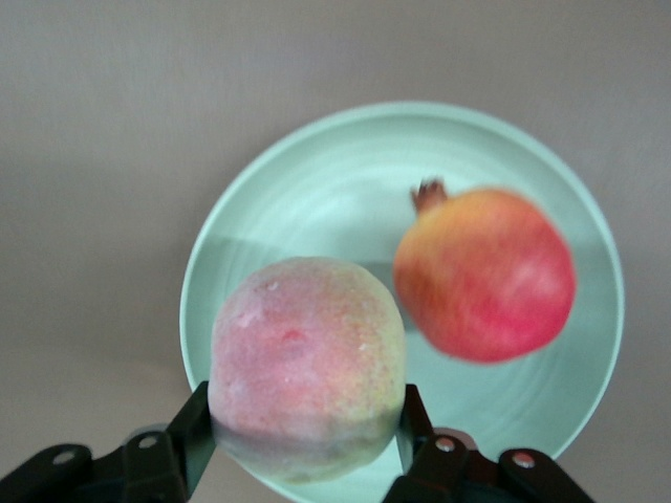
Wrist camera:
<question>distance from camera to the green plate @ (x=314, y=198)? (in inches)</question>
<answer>around 8.2 inches</answer>
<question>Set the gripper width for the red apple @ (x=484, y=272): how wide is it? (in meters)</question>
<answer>around 0.073 meters</answer>
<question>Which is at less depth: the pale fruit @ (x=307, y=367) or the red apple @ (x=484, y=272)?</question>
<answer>the pale fruit</answer>
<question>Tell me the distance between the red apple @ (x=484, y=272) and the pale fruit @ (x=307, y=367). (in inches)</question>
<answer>around 3.1 inches</answer>
